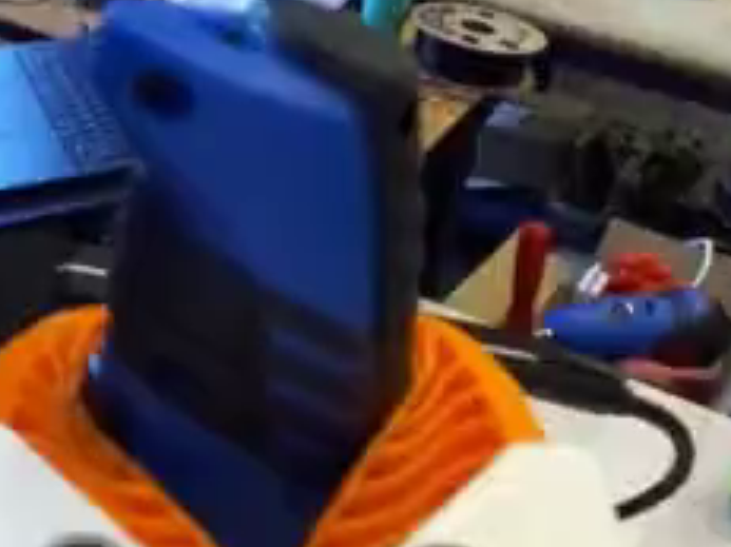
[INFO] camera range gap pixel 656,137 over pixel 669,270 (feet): 6
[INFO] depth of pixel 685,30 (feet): 7
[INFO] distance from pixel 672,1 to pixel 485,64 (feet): 3
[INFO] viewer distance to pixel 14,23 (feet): 5
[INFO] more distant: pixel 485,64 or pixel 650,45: pixel 650,45
